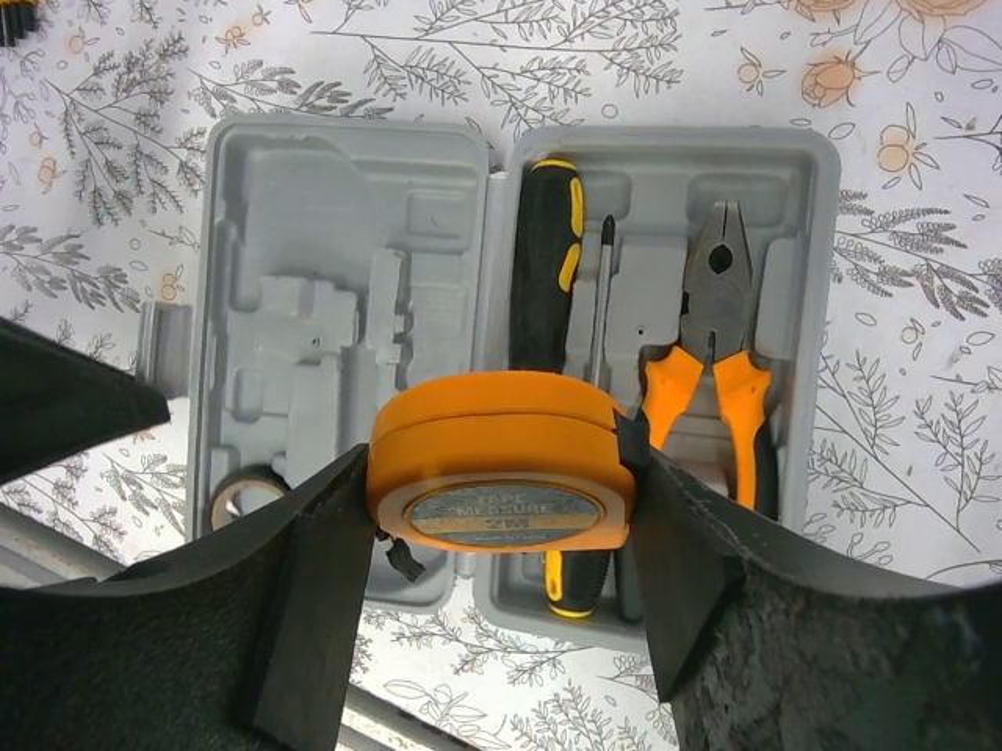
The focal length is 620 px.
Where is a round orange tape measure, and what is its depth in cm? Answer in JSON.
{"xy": [493, 509], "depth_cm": 12.8}
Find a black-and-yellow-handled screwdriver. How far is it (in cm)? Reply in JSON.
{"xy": [548, 235], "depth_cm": 23.3}
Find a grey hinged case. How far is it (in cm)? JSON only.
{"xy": [337, 204], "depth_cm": 27.6}
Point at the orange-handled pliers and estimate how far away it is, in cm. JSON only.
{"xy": [717, 313], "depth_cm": 22.6}
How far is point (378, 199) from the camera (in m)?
0.272
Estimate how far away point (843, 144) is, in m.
0.233
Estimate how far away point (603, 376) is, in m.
0.241
